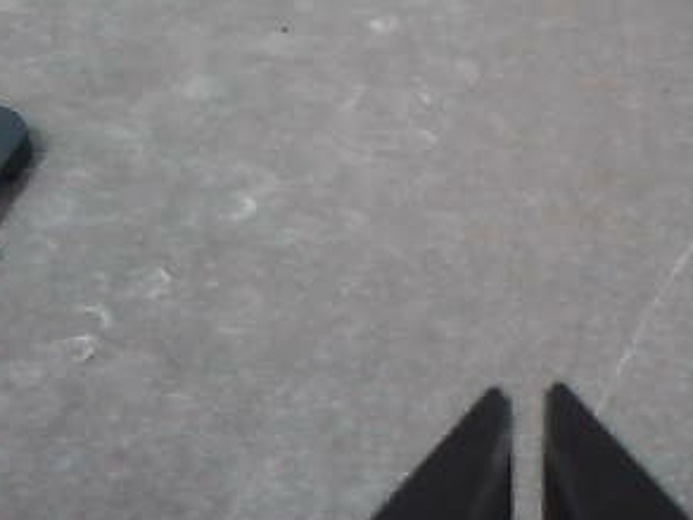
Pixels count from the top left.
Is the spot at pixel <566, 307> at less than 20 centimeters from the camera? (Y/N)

N

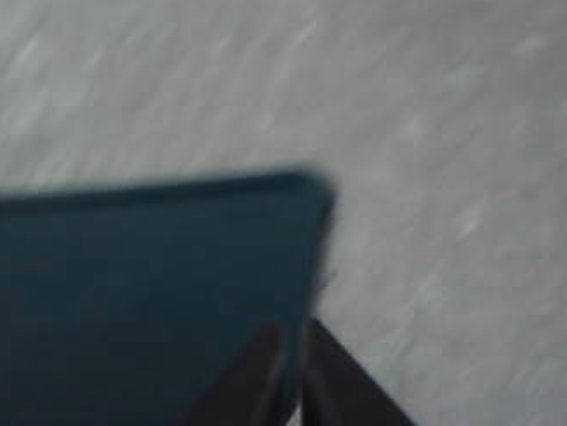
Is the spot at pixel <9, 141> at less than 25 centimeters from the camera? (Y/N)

N

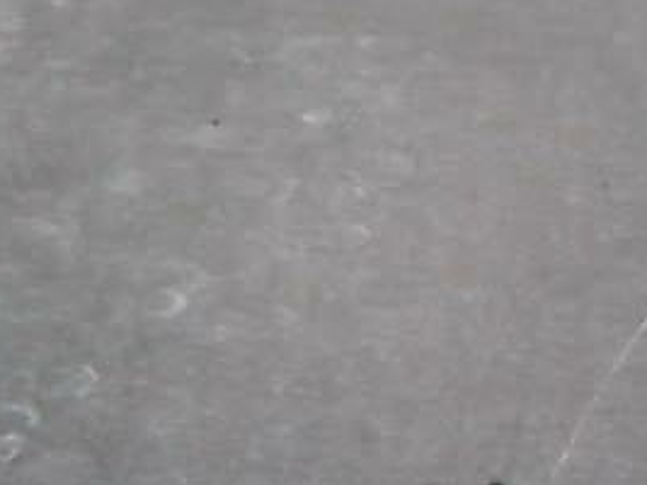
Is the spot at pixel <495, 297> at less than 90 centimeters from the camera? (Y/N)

Y

